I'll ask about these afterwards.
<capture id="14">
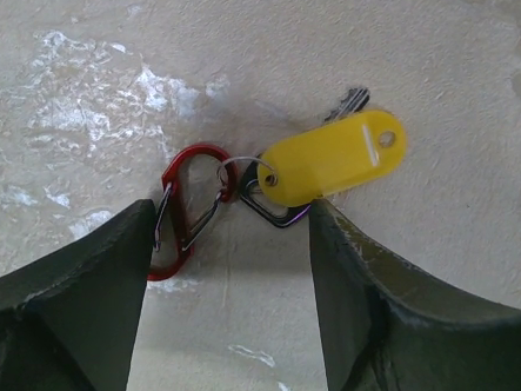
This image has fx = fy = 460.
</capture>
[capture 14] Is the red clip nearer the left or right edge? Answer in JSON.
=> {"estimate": "left"}
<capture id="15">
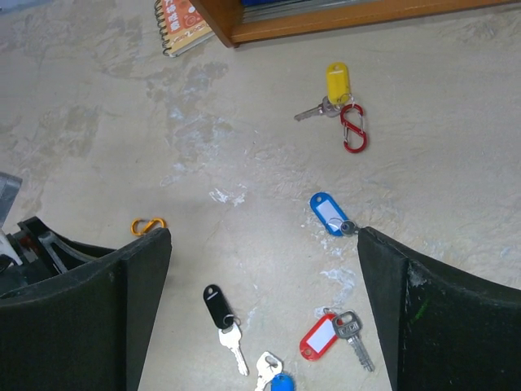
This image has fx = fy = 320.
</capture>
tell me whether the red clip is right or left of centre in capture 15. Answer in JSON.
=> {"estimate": "right"}
